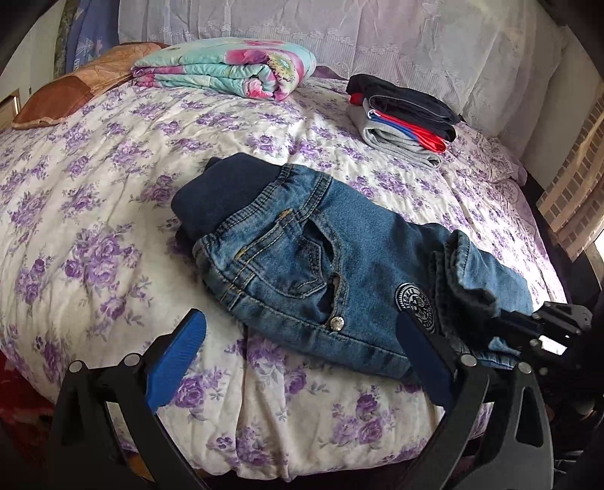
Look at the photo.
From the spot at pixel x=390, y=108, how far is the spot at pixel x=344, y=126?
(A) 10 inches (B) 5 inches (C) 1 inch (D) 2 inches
B
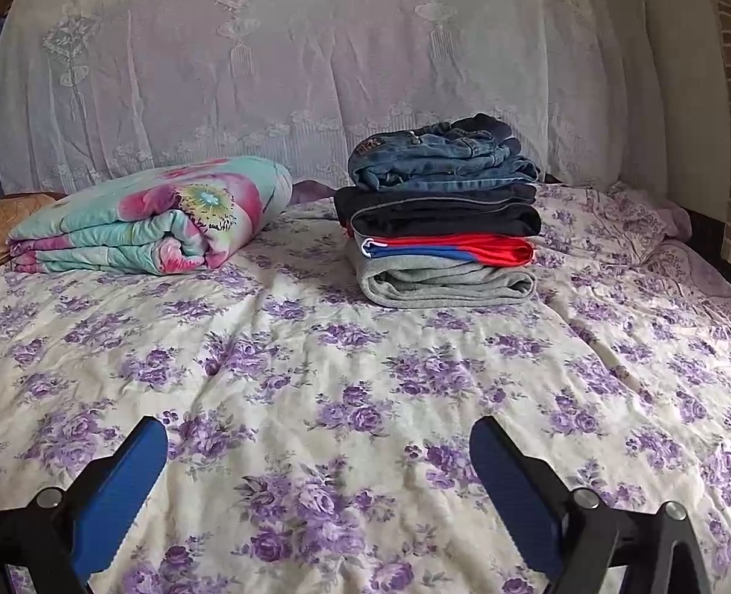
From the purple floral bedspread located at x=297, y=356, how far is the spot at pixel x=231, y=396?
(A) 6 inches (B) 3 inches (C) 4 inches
B
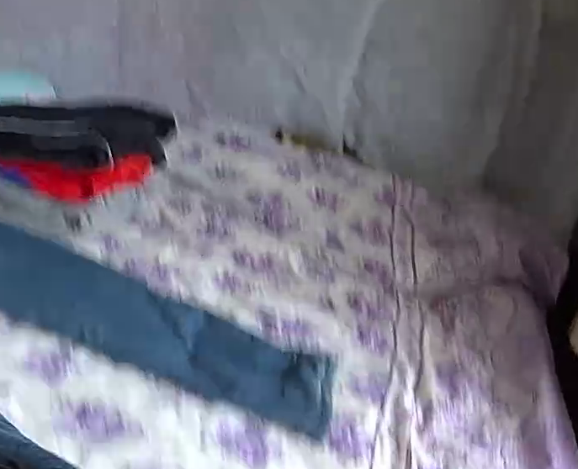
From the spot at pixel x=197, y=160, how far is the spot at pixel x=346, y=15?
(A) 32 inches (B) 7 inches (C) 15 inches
C
